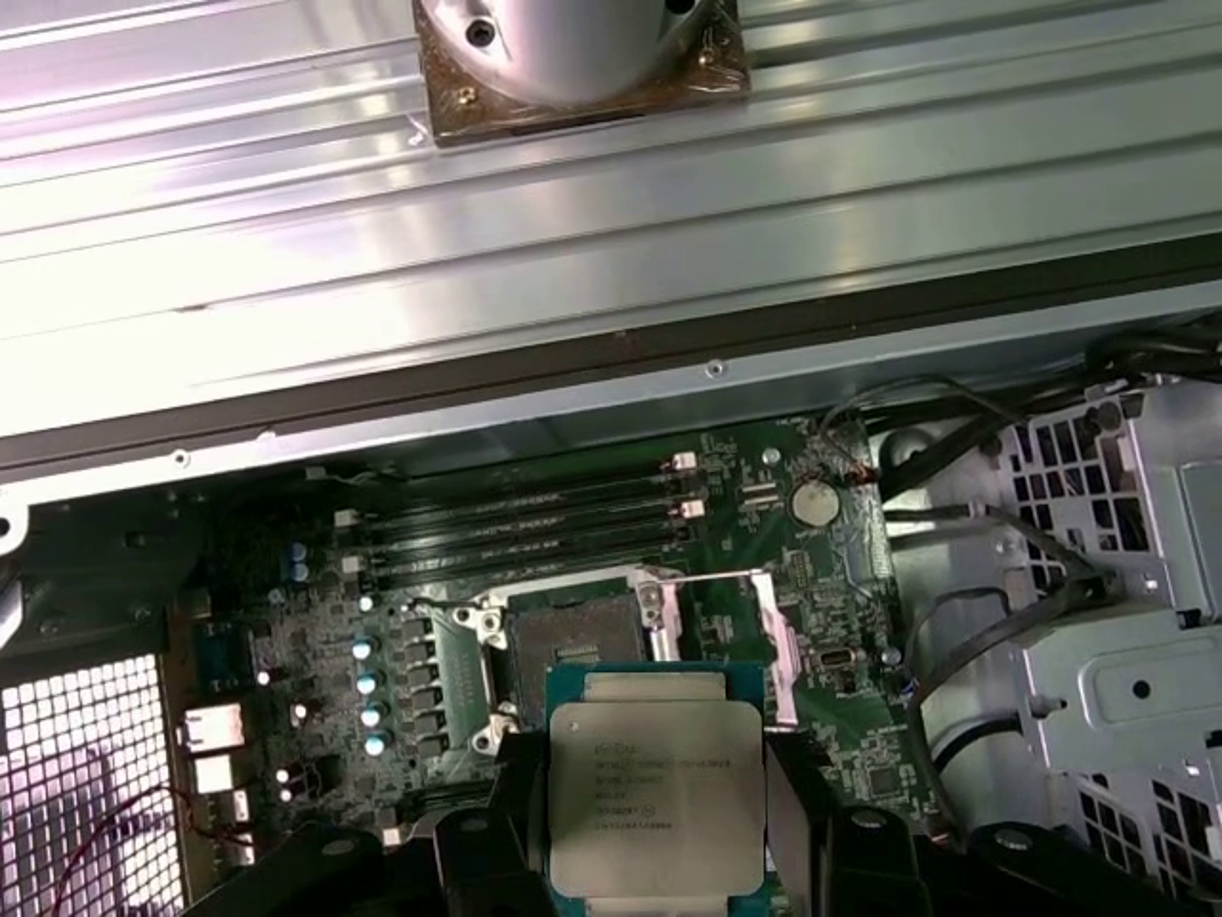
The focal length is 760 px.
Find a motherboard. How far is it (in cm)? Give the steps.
Position in the image: (396, 612)
Edge pixels: (205, 688), (898, 614)
Size in the image = √((898 - 205)² + (688 - 614)²) = 697 px
Real size ≈ 30.1 cm
Depth = focal length × real size / size in the image = 760 × 30.1 / 697 = 32.8 cm
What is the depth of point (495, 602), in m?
0.33
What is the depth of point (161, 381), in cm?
36.2
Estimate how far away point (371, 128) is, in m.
0.37
